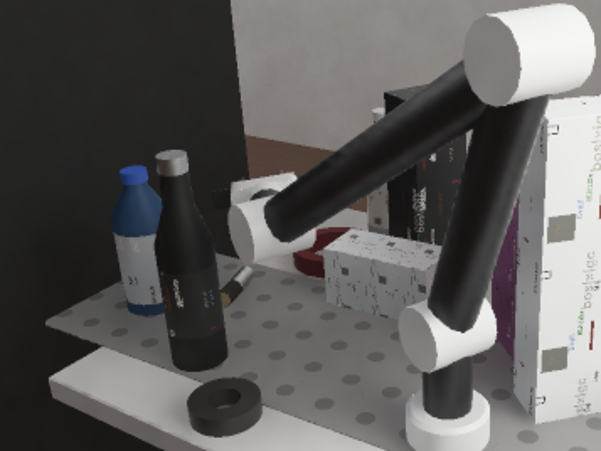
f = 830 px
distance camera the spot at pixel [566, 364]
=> 72.8 cm
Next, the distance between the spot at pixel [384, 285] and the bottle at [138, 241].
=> 28.6 cm
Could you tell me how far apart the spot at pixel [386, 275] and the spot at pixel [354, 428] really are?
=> 21.3 cm
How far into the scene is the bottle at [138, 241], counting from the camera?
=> 96.8 cm
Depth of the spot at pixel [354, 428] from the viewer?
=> 77.0 cm
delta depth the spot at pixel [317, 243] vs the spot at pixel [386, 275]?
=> 20.6 cm
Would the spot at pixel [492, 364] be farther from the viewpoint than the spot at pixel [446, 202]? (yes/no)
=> No
